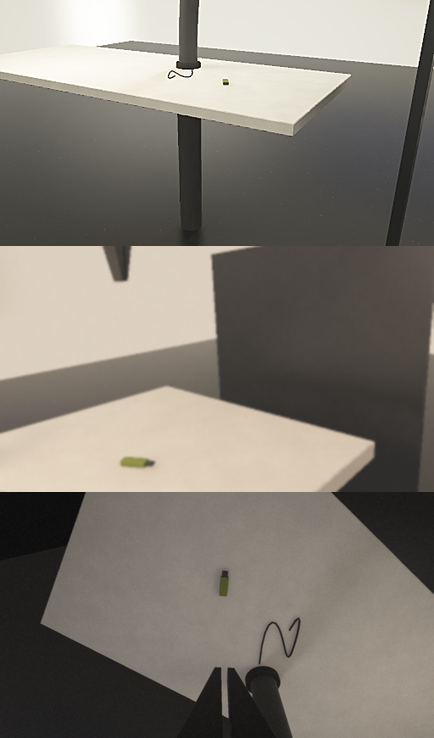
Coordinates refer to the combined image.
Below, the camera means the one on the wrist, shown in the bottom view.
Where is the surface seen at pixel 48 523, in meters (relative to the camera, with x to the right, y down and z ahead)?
(-0.533, -0.289, 0.646)

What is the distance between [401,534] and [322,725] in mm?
985

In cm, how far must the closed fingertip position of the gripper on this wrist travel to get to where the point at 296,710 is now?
52.9

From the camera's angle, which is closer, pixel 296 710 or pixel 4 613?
pixel 296 710

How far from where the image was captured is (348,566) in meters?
0.404

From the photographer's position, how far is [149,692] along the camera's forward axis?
5.016ft

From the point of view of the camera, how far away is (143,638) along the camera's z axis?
49.8cm

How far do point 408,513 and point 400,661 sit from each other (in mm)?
840

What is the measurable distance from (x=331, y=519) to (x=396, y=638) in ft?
1.078

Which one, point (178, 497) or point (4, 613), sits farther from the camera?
point (4, 613)

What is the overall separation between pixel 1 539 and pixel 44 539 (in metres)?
0.151

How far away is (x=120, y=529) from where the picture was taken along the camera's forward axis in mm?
385

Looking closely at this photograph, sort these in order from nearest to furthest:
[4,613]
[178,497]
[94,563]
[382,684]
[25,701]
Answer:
[178,497] < [94,563] < [382,684] < [4,613] < [25,701]

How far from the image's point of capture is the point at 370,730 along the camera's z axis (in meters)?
0.631

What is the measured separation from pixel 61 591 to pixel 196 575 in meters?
0.303

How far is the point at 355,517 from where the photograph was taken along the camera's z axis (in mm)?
364

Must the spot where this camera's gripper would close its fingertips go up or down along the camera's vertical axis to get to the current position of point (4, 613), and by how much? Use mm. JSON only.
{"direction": "up", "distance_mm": 62}

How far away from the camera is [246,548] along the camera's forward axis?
394mm

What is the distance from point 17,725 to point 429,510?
3159mm

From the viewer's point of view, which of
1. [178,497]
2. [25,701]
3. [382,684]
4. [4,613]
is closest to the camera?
[178,497]

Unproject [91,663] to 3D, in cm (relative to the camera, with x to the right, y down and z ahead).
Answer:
(-87.1, 33.5, 141.4)

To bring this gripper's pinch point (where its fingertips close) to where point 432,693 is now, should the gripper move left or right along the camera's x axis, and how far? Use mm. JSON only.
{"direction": "right", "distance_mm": 576}

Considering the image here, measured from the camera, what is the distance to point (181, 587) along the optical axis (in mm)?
434

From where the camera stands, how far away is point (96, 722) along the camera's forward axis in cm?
170.7

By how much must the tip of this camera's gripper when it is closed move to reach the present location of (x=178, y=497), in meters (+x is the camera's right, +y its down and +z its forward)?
(-0.074, -0.256, 0.179)

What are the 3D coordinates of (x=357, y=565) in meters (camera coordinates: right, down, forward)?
(0.275, -0.098, 0.402)
